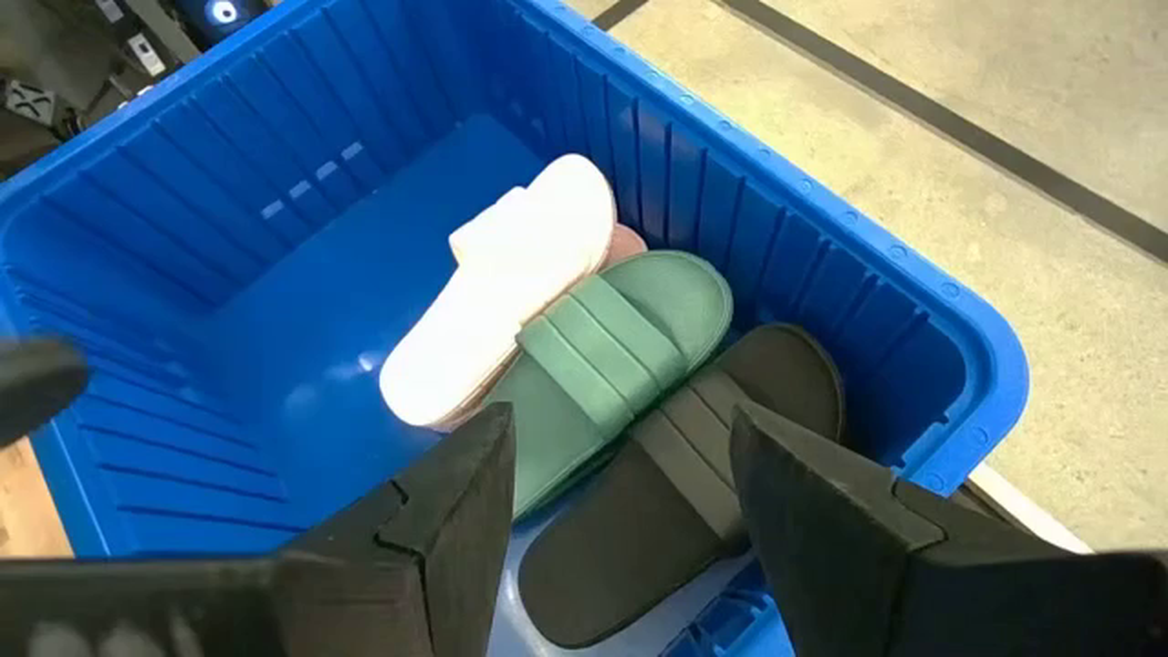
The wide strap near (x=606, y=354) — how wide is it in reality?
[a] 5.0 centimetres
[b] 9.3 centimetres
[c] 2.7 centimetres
[b]

